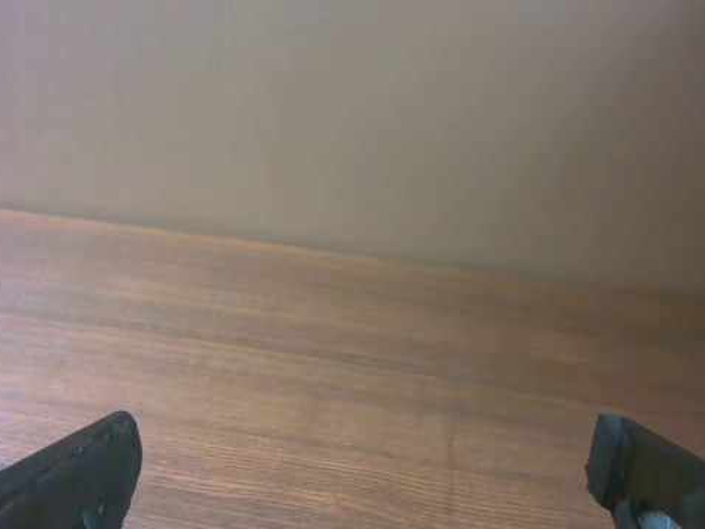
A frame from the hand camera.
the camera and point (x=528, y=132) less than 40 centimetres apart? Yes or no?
No.
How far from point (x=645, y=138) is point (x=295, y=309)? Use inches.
I get 18.3 inches.
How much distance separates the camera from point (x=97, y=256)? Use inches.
Approximately 22.2 inches.
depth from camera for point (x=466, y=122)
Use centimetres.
I'd say 57.2 centimetres.
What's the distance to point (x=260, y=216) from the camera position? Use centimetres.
Maybe 64.5 centimetres.
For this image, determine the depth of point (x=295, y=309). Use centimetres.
Around 50.2 centimetres.
